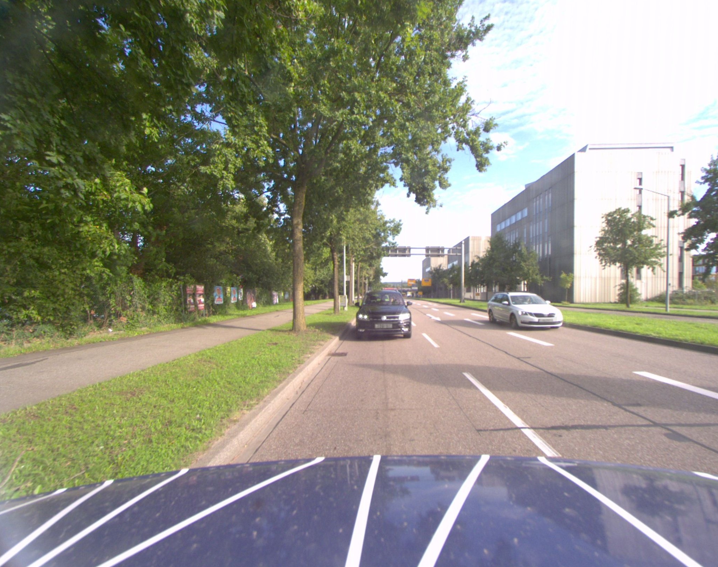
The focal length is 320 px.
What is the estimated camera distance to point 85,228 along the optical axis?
878cm

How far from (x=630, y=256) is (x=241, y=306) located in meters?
32.9

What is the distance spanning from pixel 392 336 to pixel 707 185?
84.2 ft

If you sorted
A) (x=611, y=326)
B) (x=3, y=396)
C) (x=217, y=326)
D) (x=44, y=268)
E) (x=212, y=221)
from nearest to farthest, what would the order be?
1. (x=3, y=396)
2. (x=44, y=268)
3. (x=611, y=326)
4. (x=217, y=326)
5. (x=212, y=221)

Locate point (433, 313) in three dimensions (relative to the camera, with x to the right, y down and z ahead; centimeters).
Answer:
(552, 219, 2288)

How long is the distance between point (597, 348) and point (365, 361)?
21.2 feet

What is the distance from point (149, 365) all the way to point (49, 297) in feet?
10.2

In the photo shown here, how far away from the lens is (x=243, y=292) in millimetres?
25383

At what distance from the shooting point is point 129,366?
7007 millimetres

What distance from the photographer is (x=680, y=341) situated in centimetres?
810

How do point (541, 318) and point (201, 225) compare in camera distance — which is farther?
point (201, 225)

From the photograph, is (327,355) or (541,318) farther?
(541,318)

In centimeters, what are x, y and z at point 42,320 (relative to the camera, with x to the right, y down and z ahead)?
(-723, 87, 780)

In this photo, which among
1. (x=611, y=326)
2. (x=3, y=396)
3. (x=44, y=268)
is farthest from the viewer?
(x=611, y=326)

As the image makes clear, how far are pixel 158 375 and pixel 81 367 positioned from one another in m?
1.85

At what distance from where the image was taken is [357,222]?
867 inches

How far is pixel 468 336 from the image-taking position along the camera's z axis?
36.7 ft

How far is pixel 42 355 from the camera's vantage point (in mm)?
7611

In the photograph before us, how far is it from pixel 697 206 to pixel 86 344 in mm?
32402

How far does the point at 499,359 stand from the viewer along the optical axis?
7504 millimetres

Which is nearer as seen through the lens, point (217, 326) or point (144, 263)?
point (144, 263)

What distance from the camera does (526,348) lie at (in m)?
8.64

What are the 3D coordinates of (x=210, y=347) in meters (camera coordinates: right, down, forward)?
(-4.17, 1.84, 9.31)
